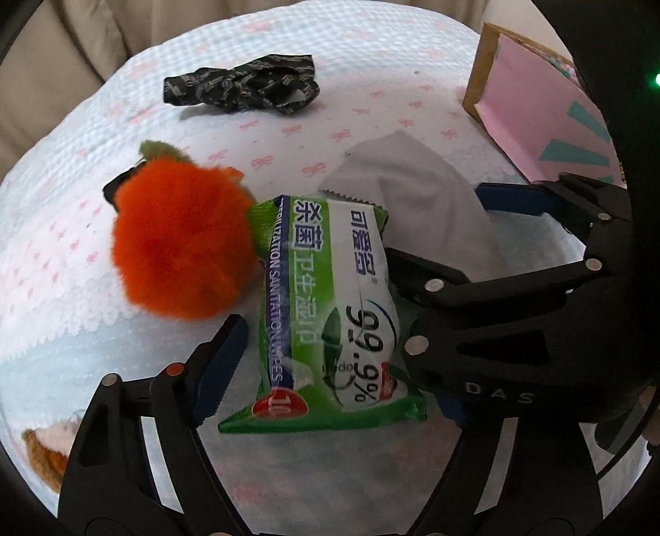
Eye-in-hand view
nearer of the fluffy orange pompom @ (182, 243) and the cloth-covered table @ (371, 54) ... The fluffy orange pompom.
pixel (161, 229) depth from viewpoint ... 8.7 cm.
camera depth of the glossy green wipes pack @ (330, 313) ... 7.7 cm.
